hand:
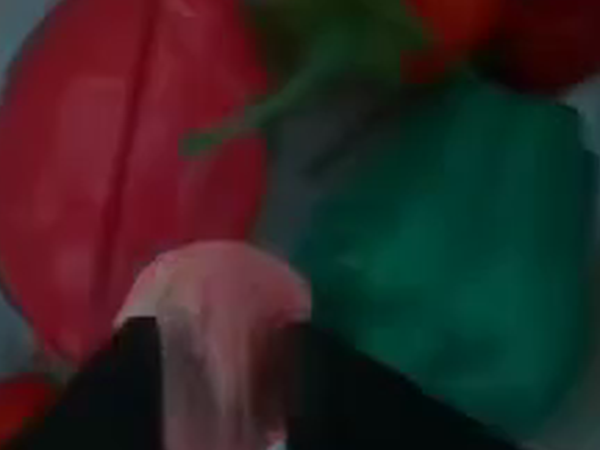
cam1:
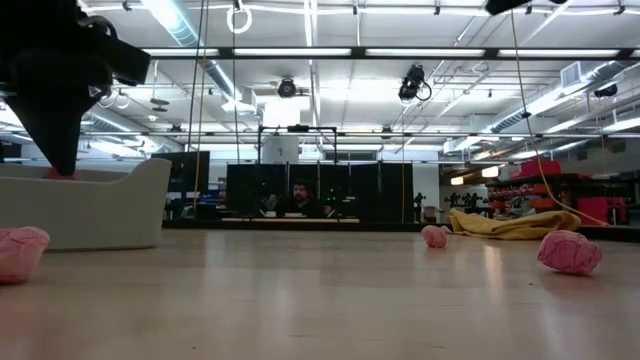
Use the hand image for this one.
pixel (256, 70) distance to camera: 14 cm
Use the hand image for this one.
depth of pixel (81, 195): 13 cm
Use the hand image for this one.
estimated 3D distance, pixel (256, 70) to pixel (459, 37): 3 cm
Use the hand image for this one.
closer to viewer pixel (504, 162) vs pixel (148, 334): pixel (148, 334)
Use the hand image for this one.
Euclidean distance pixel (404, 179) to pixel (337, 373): 5 cm
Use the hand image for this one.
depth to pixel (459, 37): 14 cm
